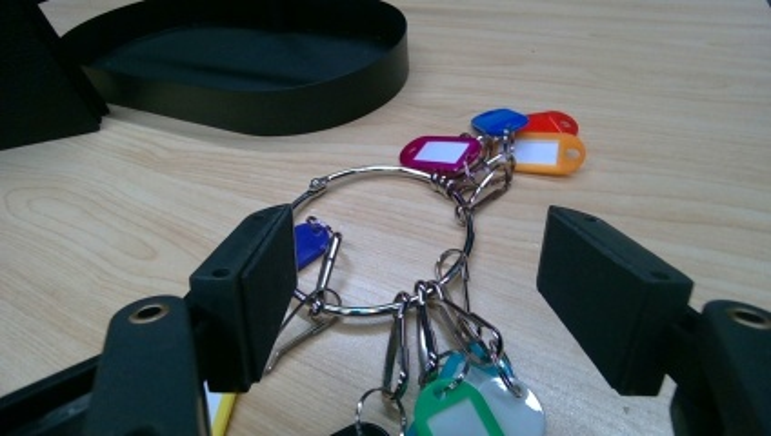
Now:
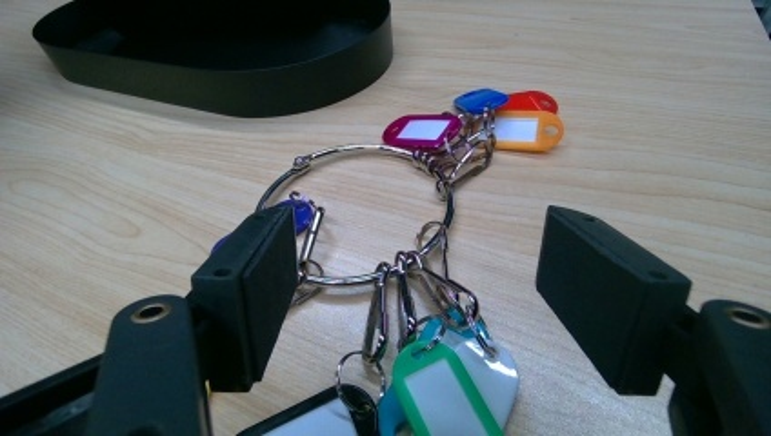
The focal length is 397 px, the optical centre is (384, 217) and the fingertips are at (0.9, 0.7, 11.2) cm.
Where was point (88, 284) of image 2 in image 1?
[103, 308]
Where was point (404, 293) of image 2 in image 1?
[425, 326]
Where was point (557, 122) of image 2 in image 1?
[578, 145]
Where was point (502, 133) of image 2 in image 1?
[522, 156]
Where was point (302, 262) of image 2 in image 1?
[320, 291]
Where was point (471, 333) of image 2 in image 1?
[495, 370]
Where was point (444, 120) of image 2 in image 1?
[463, 143]
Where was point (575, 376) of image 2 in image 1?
[604, 419]
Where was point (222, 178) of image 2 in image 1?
[238, 199]
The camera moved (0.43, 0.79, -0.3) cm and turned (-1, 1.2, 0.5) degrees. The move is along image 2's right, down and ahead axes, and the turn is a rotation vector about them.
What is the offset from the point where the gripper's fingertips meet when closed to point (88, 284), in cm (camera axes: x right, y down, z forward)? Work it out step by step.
Match in image 1: (103, 308)
Lens distortion: small
Without the rotation = (103, 308) rotated by (1, -1.2, -0.5) degrees = (92, 305)
Parallax in y = 305 − 284 = 21 px
Pixels from centre = 305 − 217 = 88 px
Depth = (focal length × move down − pixels from centre × move ahead) ÷ parallax = (397 × 0.79 − 88 × (-0.3)) ÷ 21 = (313.63 − (-26.4)) ÷ 21 = 340.03 ÷ 21 = 16.2 cm
Right of the camera ≈ -12.3 cm
Down from the camera ≈ 2.8 cm
Offset = (right, down, depth) − fingertips = (-12.3, 2.8, 16.2) − (0.9, 0.7, 11.2) = (-13.2, 2.1, 5.0) cm
If I closed now, would that point be between the fingertips? no
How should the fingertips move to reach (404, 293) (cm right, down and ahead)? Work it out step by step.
Match in image 1: (425, 326)
Lens distortion: small
Without the rotation = (425, 326) rotated by (1, -1.2, -0.5) degrees = (417, 318)
Parallax in y = 318 − 293 = 25 px
Pixels from centre = 318 − 217 = 101 px
Depth = (focal length × move down − pixels from centre × move ahead) ÷ parallax = (397 × 0.79 − 101 × (-0.3)) ÷ 25 = (313.63 − (-30.3)) ÷ 25 = 343.93 ÷ 25 = 13.8 cm
Right of the camera = (x − centre x) × depth ÷ focal length = (404 − 384) × 13.8 ÷ 397 = 0.7 cm
Down from the camera = (y − centre y) × depth ÷ focal length = (293 − 217) × 13.8 ÷ 397 = 2.6 cm
Offset = (right, down, depth) − fingertips = (0.7, 2.6, 13.8) − (0.9, 0.7, 11.2) = (-0.2, 1.9, 2.6) cm
If I closed now, would that point be between the fingertips? no
